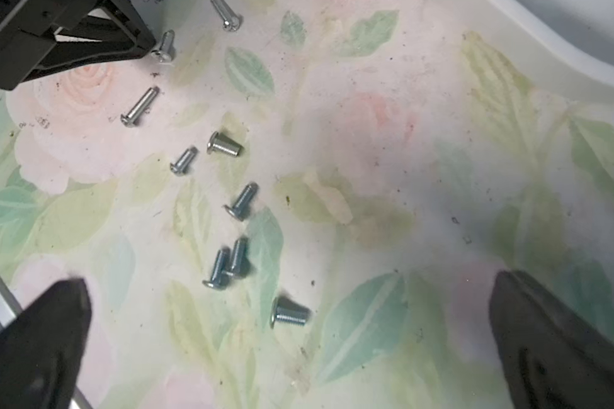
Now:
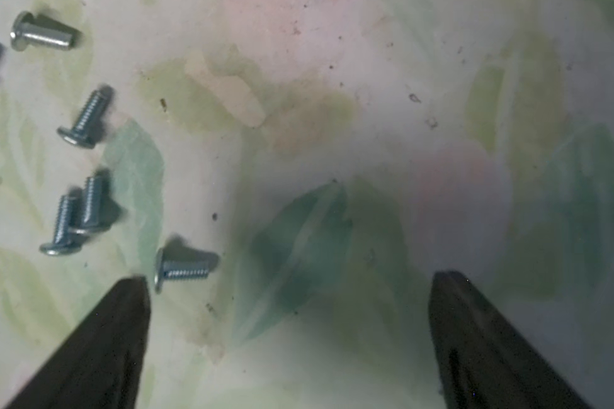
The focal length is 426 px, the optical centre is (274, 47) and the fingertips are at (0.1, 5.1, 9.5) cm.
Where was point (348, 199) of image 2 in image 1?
[405, 287]
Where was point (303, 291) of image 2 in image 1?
[370, 350]
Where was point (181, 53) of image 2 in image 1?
[302, 169]
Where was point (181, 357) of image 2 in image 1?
[279, 385]
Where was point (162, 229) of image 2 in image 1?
[277, 285]
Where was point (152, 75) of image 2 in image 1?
[282, 180]
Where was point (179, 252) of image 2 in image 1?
[286, 303]
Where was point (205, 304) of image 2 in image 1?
[300, 347]
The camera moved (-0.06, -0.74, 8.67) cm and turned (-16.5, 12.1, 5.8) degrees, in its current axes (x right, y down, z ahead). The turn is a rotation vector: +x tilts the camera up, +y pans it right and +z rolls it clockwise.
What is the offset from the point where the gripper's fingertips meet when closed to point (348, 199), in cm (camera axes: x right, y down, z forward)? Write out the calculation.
In image 1: (405, 287)
Lens distortion: small, but non-square pixels can throw off triangulation
Estimated depth: about 12.9 cm
Right of the camera: about 2.2 cm
Down from the camera: about 4.3 cm
Offset = (right, down, depth) - fingertips = (2.2, 4.3, 12.9) - (0.1, 5.1, 9.5) = (2.1, -0.8, 3.4) cm
Between the fingers? no
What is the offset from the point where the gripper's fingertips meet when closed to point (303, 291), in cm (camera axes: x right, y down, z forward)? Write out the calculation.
In image 1: (370, 350)
Lens distortion: small
With the camera's turn undone = (370, 350) rotated by (16.5, -12.1, -5.8) degrees = (291, 183)
Shift in y = 183 - 291 = -108 px
Pixels from centre = 183 - 47 = 136 px
Depth = (focal length * move down - pixels from centre * move ahead) / shift = (426 * (-0.74) - 136 * 8.67) / (-108) = (-315.24 - 1179.12) / (-108) = -1494.36 / (-108) = 13.8 cm
Right of the camera: about 1.0 cm
Down from the camera: about 7.3 cm
Offset = (right, down, depth) - fingertips = (1.0, 7.3, 13.8) - (0.1, 5.1, 9.5) = (0.9, 2.2, 4.3) cm
Between the fingers? no
